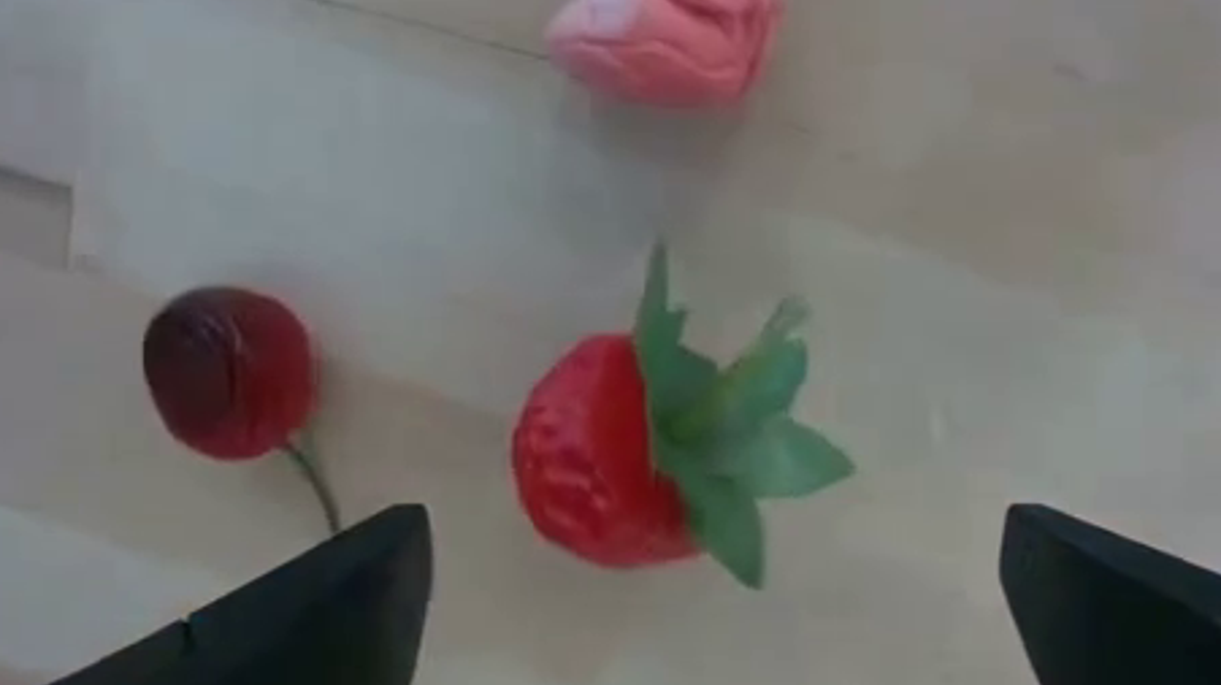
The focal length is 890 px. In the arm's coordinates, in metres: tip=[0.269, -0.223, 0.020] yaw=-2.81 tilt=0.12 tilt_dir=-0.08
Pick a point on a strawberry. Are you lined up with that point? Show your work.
Strawberry: at (659, 439)
Where the gripper would land: (746, 543)
Gap right in the image ≈ -0.010 m
Gap up in the image ≈ 0.013 m
Image right, in the arm's axes = (cos(yaw), sin(yaw)) = (cos(-2.81), sin(-2.81)) = (-0.946, -0.326)
Image up, in the arm's axes = (-sin(yaw), cos(yaw)) = (0.326, -0.946)
Move = gap right × image right + gap up × image up = -0.010 × (-0.946, -0.326) + 0.013 × (0.326, -0.946) = (0.014, -0.009) m
Goal = tip + move = (0.269, -0.223) + (0.014, -0.009) = (0.283, -0.232) m
Distance to move = √(0.014² + (-0.009)²) = 0.017 m
Lined up (within 0.02 m)? 0.017 < 0.02, so yes
